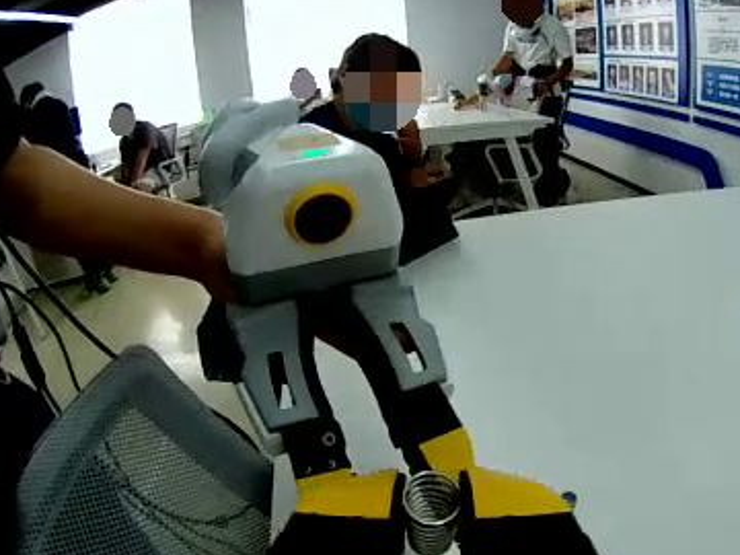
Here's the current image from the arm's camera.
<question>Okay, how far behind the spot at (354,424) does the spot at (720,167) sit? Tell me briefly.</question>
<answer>Close to 159 centimetres.</answer>
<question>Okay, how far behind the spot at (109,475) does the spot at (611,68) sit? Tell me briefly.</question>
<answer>Close to 267 centimetres.</answer>
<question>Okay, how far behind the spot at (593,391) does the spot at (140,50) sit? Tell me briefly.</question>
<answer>Close to 344 centimetres.</answer>
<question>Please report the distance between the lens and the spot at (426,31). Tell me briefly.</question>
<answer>Looks like 394 centimetres.</answer>
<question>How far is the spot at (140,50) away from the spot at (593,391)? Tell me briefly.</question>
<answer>roughly 512 centimetres</answer>
